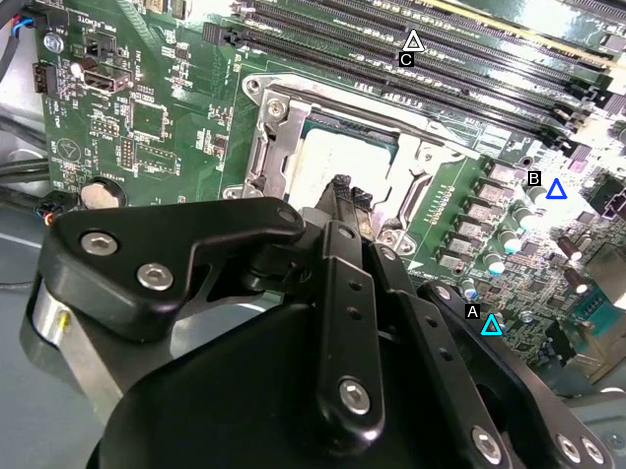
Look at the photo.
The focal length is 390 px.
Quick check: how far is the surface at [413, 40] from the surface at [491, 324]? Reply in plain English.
Approximately 6.1 inches.

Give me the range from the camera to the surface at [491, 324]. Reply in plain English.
Depth: 8.6 inches.

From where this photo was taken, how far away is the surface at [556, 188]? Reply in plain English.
The camera is 7.1 inches from the surface at [556, 188].

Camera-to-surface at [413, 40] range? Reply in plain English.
5.9 inches from the camera.

